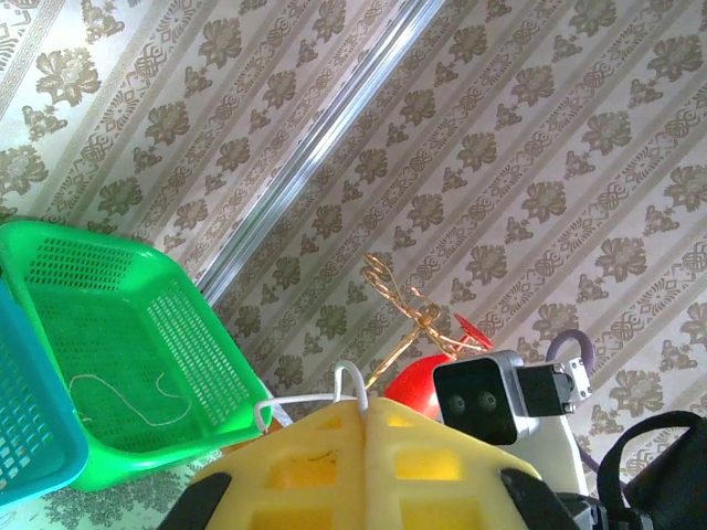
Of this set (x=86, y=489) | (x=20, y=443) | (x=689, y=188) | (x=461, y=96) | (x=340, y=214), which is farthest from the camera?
(x=340, y=214)

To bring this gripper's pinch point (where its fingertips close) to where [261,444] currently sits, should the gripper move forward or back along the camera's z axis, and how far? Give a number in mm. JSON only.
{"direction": "back", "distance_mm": 21}

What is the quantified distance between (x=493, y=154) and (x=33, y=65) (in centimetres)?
63.6

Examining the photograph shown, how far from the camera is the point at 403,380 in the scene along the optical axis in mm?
660

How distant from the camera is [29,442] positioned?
0.367 m

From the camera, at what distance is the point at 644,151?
636 millimetres

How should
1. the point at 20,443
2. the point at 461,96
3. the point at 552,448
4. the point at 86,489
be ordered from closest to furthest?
the point at 552,448
the point at 20,443
the point at 86,489
the point at 461,96

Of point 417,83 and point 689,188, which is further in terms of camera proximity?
point 417,83

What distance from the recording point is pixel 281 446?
0.072m

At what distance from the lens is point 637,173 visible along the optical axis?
0.637 metres

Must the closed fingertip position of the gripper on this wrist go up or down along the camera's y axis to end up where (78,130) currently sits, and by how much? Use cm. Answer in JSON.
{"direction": "up", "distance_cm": 20.4}

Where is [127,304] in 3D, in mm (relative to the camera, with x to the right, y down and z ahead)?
(-375, 63, 697)

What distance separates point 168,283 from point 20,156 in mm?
270

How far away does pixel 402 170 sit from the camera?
78.8cm

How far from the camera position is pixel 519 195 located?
2.306ft

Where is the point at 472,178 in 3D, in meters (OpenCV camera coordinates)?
(0.197, -0.150, 0.736)

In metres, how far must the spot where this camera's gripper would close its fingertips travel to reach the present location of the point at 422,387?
0.575

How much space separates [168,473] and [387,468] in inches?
21.72

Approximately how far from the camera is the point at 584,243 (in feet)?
2.163

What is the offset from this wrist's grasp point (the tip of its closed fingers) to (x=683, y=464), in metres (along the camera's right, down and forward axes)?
(0.153, 0.060, 0.109)

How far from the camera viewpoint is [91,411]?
1.654 ft

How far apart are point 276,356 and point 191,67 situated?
0.537 metres

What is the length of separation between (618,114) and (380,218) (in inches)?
16.20

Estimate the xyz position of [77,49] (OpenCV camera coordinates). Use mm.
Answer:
(-310, -241, 472)

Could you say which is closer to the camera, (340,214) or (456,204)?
(456,204)

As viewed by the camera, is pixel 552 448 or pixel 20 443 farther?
pixel 20 443

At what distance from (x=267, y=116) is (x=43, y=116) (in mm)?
329
